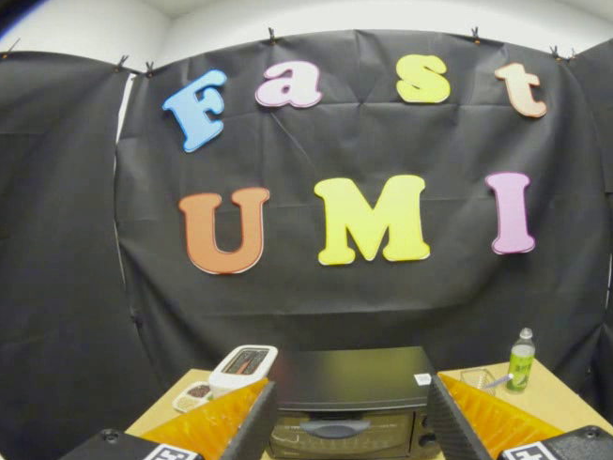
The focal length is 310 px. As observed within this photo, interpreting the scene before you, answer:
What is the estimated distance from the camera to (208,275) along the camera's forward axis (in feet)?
3.075

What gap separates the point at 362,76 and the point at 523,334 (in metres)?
1.004

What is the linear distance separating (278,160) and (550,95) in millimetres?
1032

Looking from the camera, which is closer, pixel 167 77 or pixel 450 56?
pixel 450 56

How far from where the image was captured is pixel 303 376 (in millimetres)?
485

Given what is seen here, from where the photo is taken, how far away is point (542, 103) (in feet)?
2.550

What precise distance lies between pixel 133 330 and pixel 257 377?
69.8cm

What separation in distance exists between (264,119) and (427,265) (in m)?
0.747

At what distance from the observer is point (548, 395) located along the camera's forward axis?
43.4cm

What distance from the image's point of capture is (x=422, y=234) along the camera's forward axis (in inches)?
33.12

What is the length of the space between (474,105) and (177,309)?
1.247m

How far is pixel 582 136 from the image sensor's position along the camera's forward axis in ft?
2.362

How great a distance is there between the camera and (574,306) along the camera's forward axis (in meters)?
0.691

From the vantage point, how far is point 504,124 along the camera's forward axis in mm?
812

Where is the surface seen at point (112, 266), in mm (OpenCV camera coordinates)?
(-704, 114, 940)

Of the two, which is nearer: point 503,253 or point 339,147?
point 503,253

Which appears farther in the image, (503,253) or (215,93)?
(215,93)

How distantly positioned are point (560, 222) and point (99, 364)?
5.338 ft

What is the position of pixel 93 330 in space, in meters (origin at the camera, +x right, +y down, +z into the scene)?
(-0.739, 0.341, 0.800)

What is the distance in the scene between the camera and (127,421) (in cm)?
76.3

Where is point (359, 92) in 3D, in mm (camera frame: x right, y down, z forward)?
(153, -533, 923)
